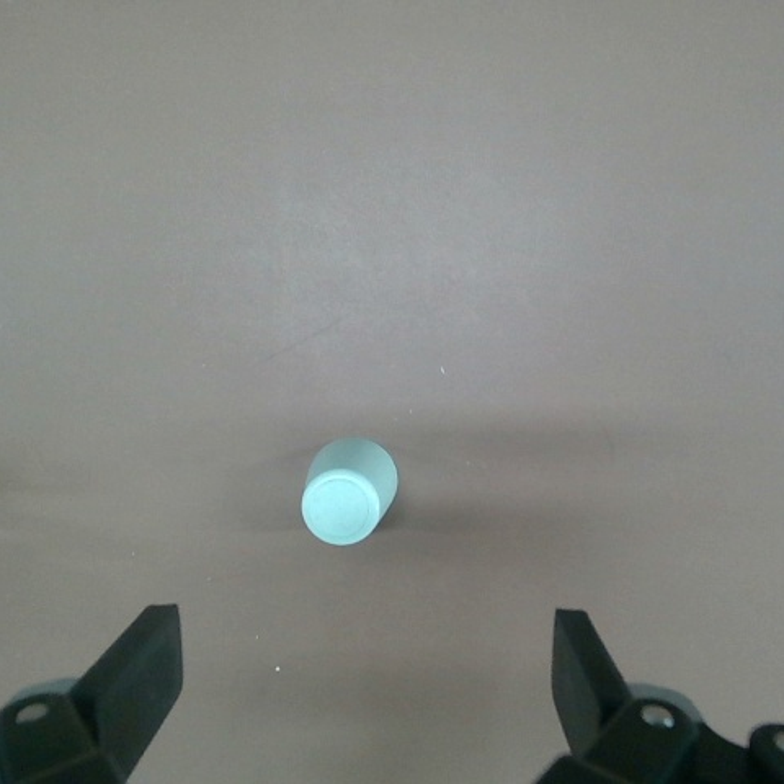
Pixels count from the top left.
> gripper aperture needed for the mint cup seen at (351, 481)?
That'd be about 6.3 cm.
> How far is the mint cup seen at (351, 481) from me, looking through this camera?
The camera is 44.9 cm from the mint cup seen at (351, 481).
